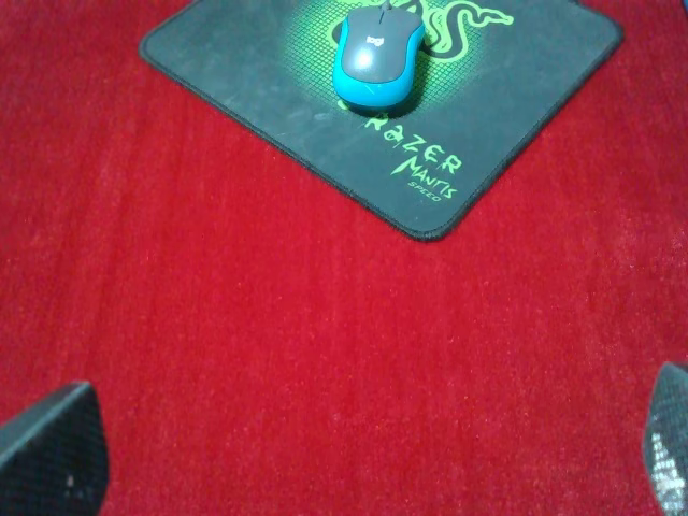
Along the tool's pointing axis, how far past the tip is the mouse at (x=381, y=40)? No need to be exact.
About 35 cm
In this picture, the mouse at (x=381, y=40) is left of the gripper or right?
Right
